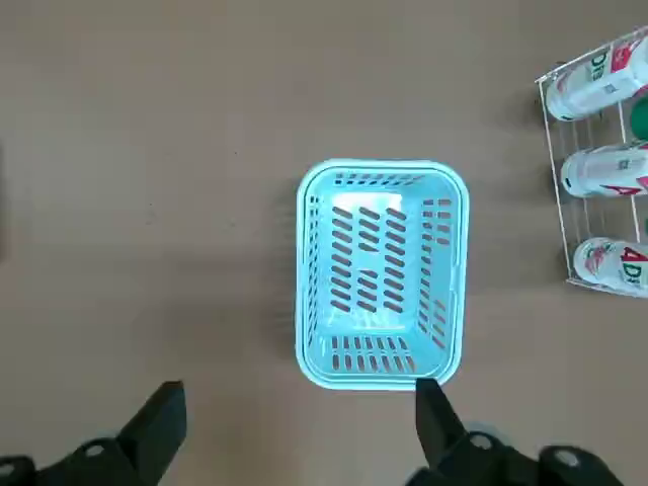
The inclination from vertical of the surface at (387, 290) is 89°.
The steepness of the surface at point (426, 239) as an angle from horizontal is 85°.
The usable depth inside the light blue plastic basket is 15.3 cm.
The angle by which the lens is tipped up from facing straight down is 4°.
